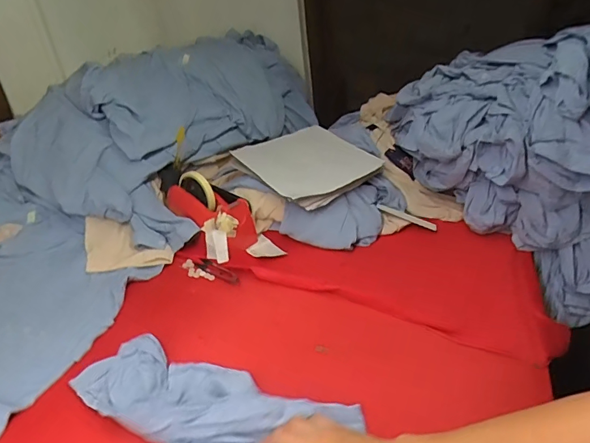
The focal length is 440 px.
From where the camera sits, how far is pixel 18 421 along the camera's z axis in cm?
52.6

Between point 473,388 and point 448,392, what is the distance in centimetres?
3.2

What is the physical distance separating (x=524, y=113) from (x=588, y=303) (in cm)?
34.5

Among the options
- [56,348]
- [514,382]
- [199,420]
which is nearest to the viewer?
[199,420]

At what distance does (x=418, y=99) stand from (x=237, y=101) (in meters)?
0.430

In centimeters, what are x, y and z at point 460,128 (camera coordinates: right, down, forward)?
(28.0, -15.8, 74.9)

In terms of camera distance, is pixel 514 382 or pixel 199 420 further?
pixel 514 382

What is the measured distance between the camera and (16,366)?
596mm

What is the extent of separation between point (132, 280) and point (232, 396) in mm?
337

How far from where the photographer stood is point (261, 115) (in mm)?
1079

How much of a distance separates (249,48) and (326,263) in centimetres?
71.1

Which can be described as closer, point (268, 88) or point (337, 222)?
point (337, 222)

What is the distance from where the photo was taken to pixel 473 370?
0.563 metres

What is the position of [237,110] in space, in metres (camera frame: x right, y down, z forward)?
(-0.136, -0.262, 1.049)

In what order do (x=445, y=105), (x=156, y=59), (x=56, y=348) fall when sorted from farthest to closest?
(x=156, y=59) > (x=445, y=105) > (x=56, y=348)

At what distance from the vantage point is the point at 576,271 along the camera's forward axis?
75.4 cm

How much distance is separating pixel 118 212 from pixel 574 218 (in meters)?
0.782

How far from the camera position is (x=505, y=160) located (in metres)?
0.710

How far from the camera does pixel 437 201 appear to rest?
0.878 m

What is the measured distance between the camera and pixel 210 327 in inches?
25.57

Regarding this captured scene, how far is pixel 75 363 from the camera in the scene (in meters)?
0.598

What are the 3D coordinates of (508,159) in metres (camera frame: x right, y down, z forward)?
(0.340, -0.099, 0.704)

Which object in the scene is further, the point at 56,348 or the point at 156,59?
the point at 156,59
